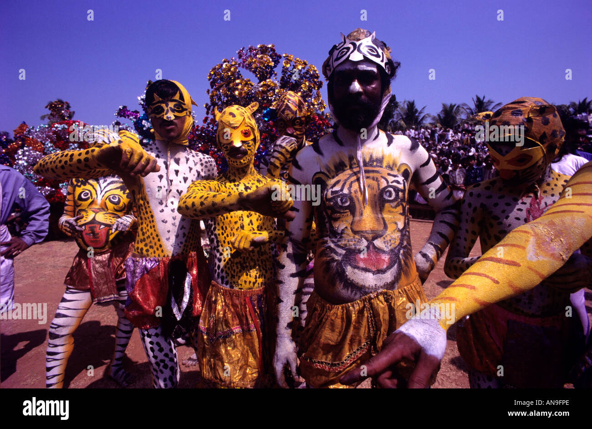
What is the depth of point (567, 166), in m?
2.96
